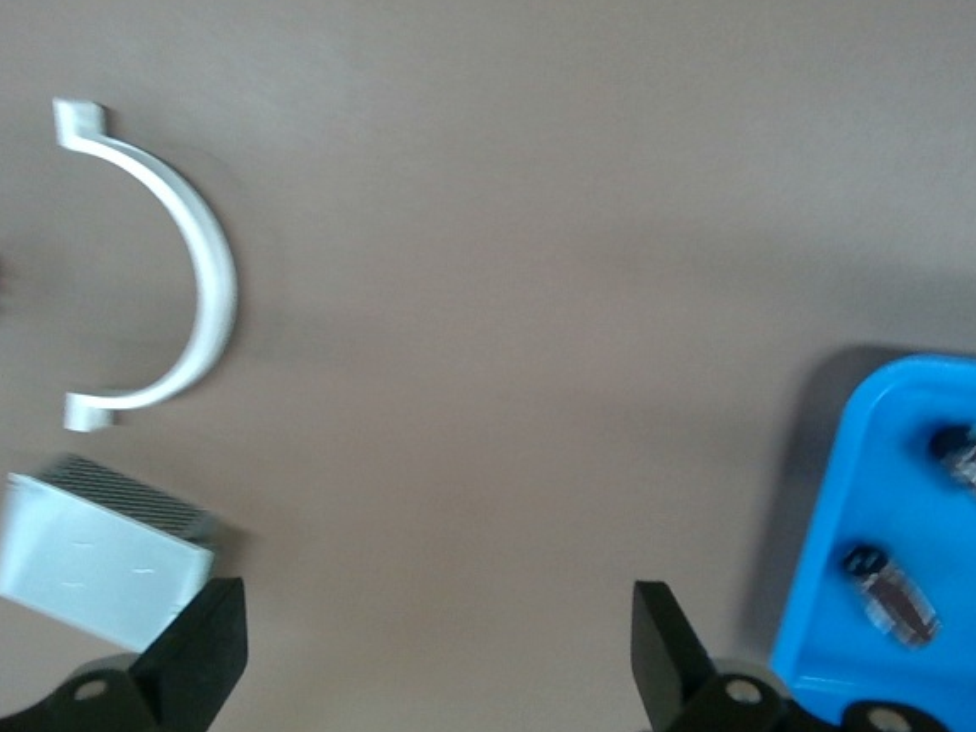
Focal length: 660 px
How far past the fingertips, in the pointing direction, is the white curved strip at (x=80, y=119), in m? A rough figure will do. Around 0.21 m
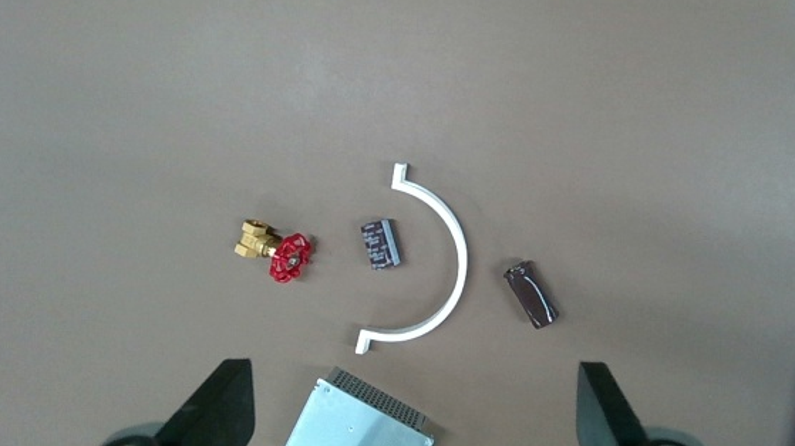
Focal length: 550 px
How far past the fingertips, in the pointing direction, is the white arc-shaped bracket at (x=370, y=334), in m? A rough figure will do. Around 0.38 m
